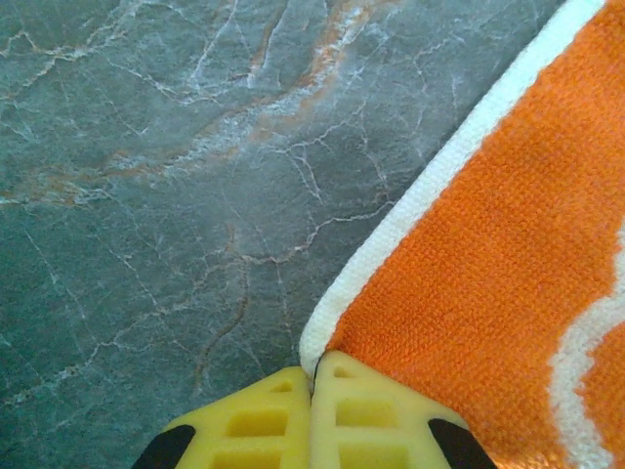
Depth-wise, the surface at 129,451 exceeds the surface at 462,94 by 2.3 cm.
